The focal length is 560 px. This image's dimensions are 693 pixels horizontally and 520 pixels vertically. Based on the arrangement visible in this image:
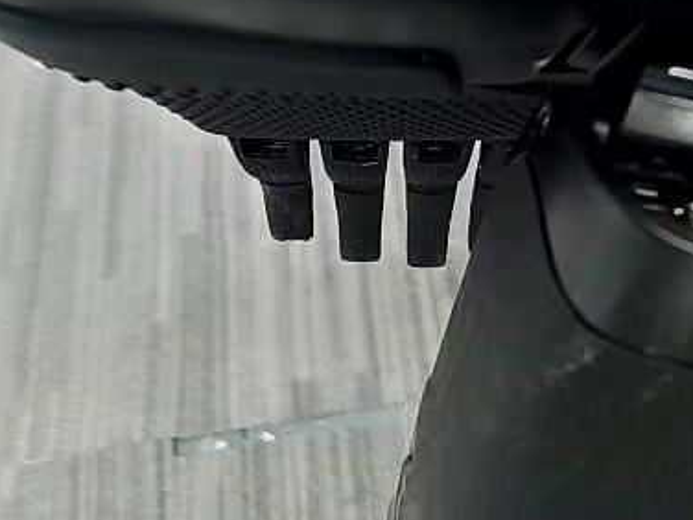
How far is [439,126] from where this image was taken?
8.2 centimetres

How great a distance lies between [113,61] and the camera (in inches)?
2.54

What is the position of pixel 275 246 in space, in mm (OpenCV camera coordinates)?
(-83, -17, 680)

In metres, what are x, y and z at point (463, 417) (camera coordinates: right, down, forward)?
(0.015, 0.020, 0.072)

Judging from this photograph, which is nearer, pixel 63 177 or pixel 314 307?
pixel 314 307

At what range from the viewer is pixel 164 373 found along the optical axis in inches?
26.37

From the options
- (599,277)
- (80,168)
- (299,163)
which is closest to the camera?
(599,277)

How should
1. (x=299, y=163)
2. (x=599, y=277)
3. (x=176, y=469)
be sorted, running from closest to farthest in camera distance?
(x=599, y=277) → (x=299, y=163) → (x=176, y=469)

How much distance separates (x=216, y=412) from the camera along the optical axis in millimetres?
636

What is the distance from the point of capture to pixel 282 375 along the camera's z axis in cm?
62.7

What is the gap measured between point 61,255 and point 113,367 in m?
0.178

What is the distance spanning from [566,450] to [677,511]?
1.5 centimetres

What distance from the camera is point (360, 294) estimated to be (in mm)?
630

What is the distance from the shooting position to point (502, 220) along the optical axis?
0.211ft

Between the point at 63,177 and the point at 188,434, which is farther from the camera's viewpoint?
the point at 63,177

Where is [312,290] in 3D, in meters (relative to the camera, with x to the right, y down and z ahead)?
(-0.038, 0.034, 0.648)

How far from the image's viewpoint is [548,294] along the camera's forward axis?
0.057 m

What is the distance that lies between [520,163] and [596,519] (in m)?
0.043

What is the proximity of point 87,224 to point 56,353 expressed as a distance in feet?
0.544

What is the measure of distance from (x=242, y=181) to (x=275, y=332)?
0.203 m

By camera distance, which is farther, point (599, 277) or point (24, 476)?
point (24, 476)

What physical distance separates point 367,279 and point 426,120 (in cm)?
55.4

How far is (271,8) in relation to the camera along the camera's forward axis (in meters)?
0.054
